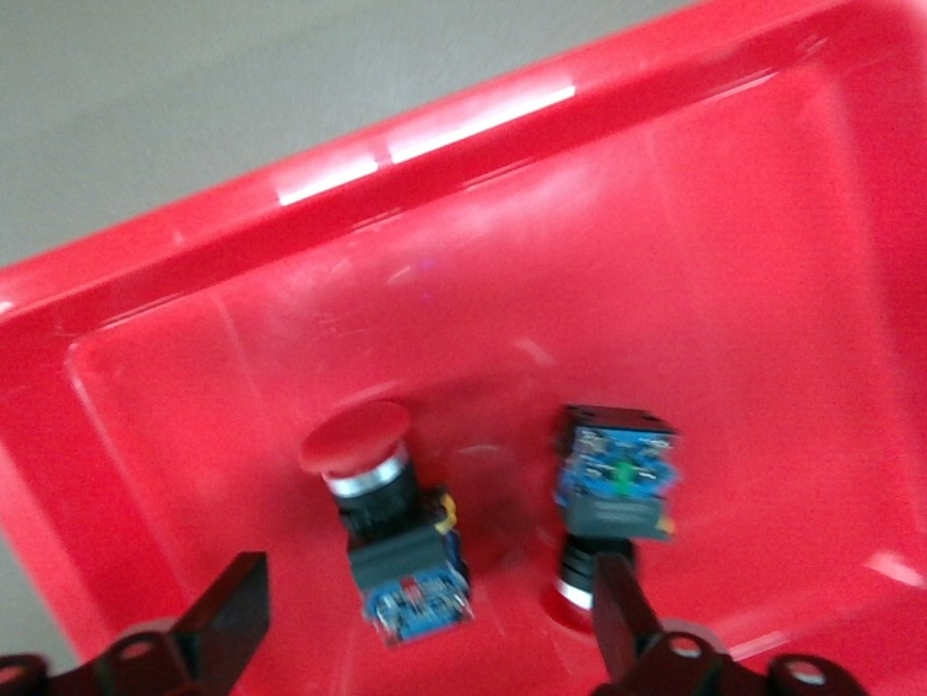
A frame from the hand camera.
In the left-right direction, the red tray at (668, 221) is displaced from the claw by 82 millimeters to the right.
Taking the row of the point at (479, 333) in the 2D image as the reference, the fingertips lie below it.
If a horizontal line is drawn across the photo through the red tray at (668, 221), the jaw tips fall below it.
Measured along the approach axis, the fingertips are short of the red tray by 45 millimeters.
